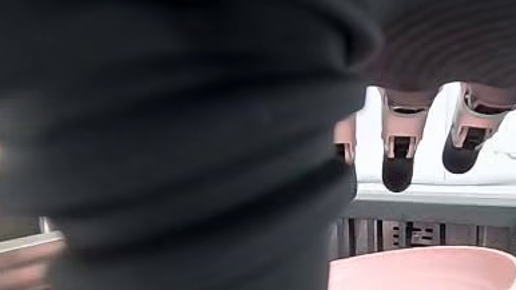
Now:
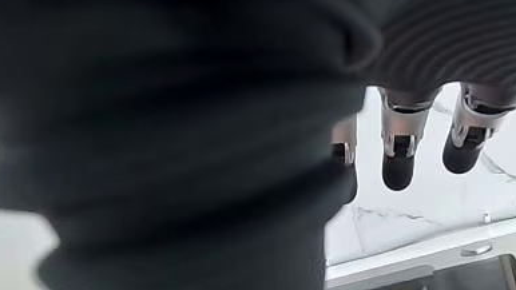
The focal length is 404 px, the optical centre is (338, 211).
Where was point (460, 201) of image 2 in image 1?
out of view
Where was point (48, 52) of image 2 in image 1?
on the gripper
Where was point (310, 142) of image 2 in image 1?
on the gripper
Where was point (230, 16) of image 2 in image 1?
on the gripper
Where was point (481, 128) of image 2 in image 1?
on the gripper
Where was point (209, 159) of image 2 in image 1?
on the gripper
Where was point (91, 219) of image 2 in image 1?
on the gripper
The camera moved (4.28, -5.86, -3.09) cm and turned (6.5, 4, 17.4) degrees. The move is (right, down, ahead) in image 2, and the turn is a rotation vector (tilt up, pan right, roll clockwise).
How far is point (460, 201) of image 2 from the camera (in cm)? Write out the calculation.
Same point in image 1: out of view, so can't triangulate
Estimated depth ≈ 42.9 cm
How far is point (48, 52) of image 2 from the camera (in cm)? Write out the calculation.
Same point in image 1: it moves with the camera, so can't triangulate
Estimated depth ≈ 4.2 cm
